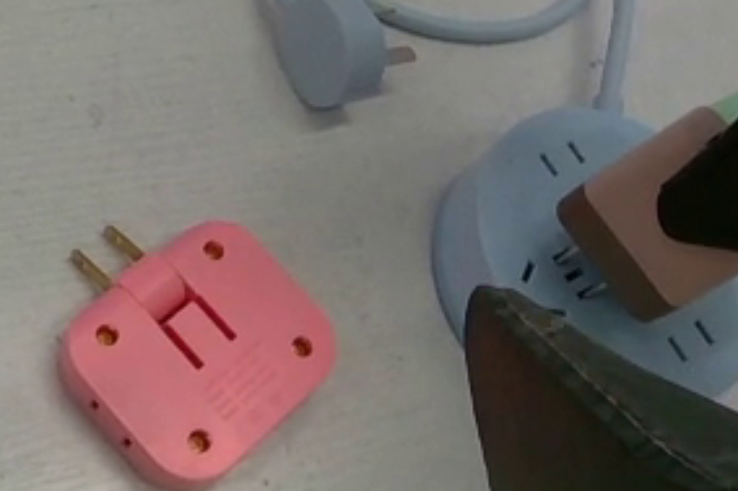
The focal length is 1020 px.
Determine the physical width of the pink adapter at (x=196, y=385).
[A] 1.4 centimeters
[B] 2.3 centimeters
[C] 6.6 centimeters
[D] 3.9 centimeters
C
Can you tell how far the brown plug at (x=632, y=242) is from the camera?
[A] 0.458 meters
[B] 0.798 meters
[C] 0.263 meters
C
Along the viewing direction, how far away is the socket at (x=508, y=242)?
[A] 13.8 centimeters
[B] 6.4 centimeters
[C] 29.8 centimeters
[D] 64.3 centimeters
C
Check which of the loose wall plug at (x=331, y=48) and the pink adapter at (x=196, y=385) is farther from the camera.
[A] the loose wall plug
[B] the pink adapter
A
